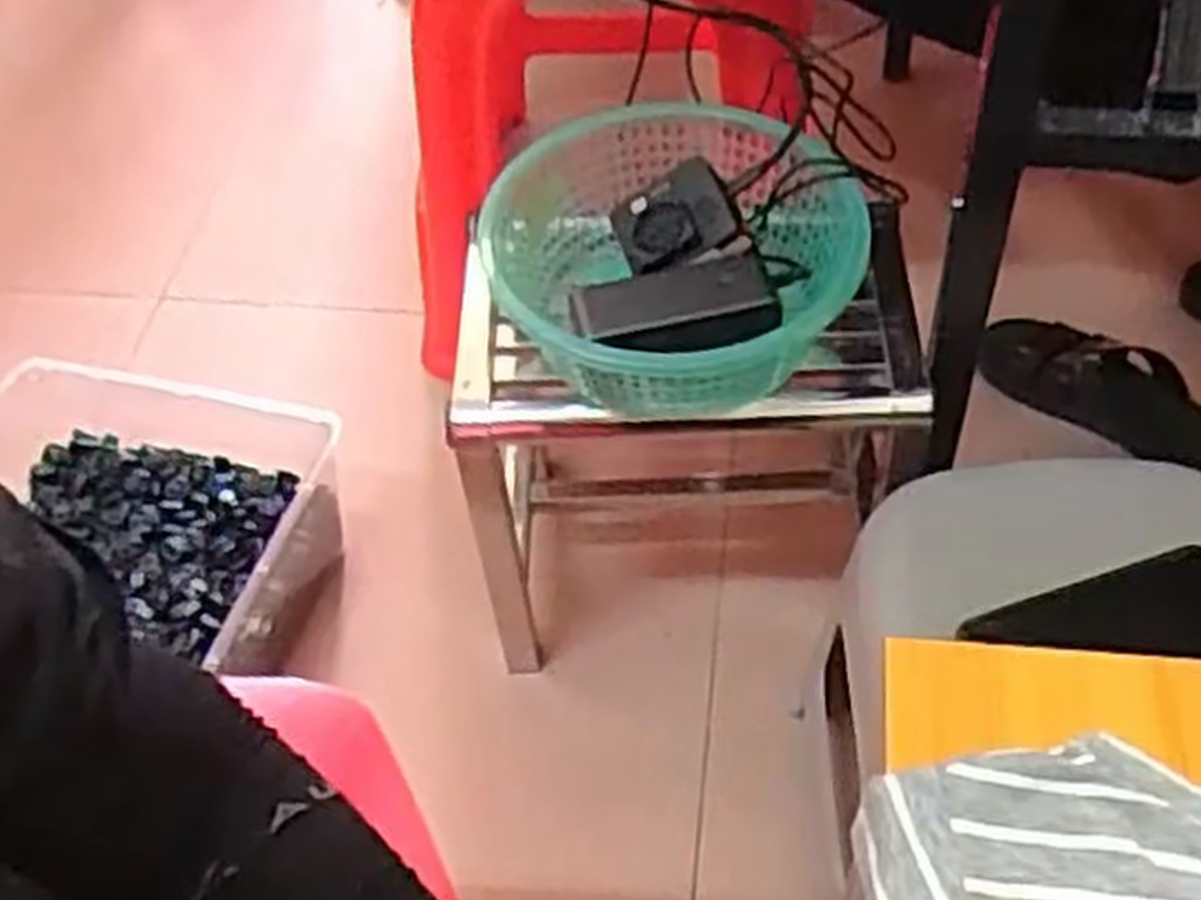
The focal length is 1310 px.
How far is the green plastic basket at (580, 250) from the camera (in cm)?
86.1
